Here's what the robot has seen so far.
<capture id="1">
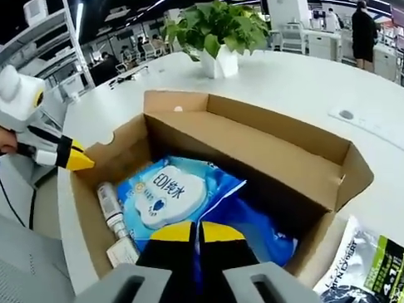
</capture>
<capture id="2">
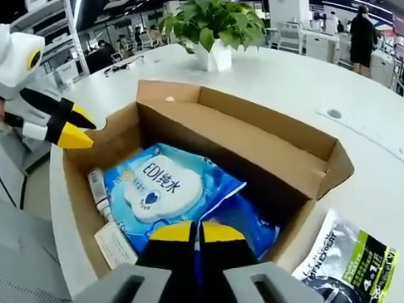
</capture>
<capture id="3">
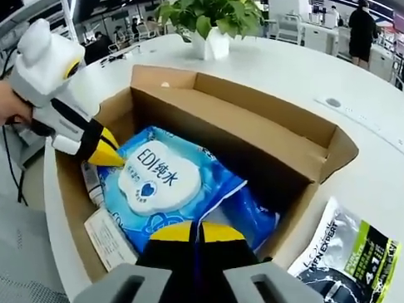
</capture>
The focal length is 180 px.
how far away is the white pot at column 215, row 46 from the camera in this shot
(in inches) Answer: 21.4 in
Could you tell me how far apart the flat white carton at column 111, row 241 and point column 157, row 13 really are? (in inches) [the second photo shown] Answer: 269.6 in
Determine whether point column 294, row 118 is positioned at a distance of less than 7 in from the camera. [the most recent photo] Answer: no
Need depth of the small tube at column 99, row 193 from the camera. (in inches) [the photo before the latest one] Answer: 8.4 in
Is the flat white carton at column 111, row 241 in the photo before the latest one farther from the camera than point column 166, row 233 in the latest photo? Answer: yes
